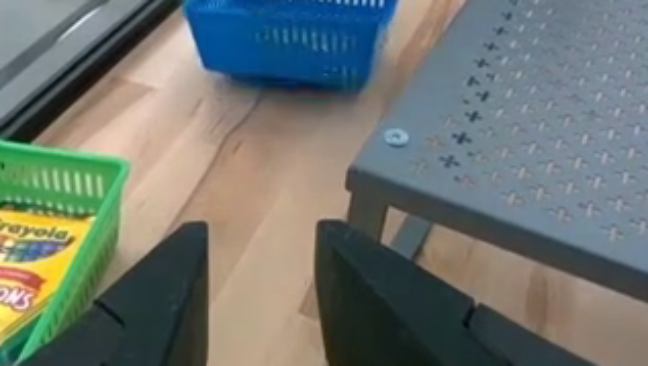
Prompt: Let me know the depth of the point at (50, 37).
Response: 2.102 m

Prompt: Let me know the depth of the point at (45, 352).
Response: 0.061 m

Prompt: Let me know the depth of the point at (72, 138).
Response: 0.461 m

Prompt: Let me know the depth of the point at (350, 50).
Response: 0.478 m

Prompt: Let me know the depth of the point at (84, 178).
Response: 0.369 m

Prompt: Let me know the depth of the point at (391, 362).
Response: 0.080 m

